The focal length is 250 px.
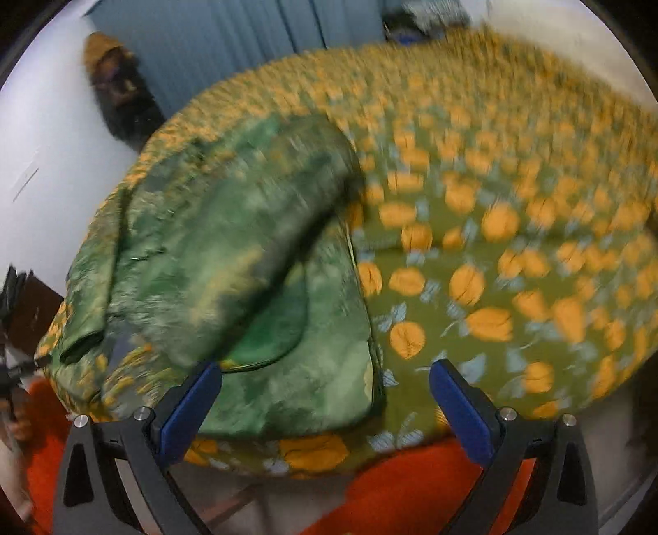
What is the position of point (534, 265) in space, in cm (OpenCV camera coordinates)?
(22.0, -2.0, 19.9)

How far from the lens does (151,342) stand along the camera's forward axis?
0.592ft

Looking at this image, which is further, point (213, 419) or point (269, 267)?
point (269, 267)

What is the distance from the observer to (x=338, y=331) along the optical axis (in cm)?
17.5

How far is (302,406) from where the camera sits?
5.83 inches

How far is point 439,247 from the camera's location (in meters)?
0.239

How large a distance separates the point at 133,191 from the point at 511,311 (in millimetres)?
726

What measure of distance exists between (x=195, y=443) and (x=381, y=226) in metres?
0.291

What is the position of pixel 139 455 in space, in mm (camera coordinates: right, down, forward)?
(-55, 51, 47)

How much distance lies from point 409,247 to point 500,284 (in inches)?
3.97

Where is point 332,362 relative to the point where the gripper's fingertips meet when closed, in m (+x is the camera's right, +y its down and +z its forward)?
(0.004, 0.015, 0.032)

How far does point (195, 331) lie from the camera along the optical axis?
7.07 inches

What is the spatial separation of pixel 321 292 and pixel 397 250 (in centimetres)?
9.6

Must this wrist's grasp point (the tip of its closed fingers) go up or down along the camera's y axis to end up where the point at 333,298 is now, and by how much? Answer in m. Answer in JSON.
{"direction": "up", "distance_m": 0.026}

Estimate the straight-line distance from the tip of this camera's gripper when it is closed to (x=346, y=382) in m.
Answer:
0.035

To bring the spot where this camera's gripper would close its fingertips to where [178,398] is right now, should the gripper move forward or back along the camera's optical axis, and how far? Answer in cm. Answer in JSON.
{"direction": "back", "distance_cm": 4.8}

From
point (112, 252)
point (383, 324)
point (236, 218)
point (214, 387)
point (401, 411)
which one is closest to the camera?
point (214, 387)

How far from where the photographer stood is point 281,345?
0.182 m

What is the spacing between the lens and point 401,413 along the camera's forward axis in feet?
0.526

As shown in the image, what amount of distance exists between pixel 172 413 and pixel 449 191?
32.7 centimetres

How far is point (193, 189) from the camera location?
0.370 m

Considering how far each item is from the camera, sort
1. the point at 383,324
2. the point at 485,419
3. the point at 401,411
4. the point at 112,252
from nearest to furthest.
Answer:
1. the point at 485,419
2. the point at 401,411
3. the point at 383,324
4. the point at 112,252

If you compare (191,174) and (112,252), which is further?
(191,174)

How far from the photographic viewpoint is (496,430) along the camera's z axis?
62 millimetres

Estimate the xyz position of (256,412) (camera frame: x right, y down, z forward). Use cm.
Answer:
(-4.7, 8.9, 15.5)

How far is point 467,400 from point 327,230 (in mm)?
186

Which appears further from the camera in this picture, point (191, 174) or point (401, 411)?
point (191, 174)
